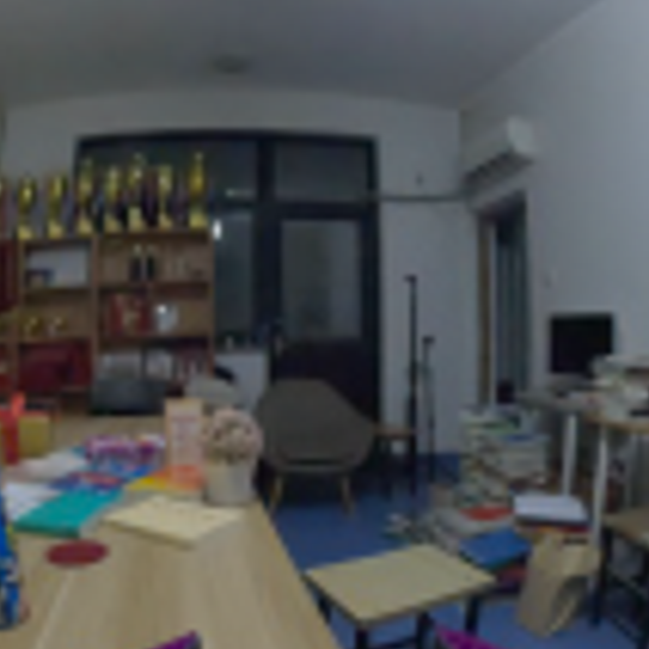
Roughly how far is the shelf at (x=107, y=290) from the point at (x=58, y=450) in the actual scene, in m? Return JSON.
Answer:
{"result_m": 2.38}
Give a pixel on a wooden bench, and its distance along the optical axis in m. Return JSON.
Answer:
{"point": [413, 584], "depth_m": 1.18}
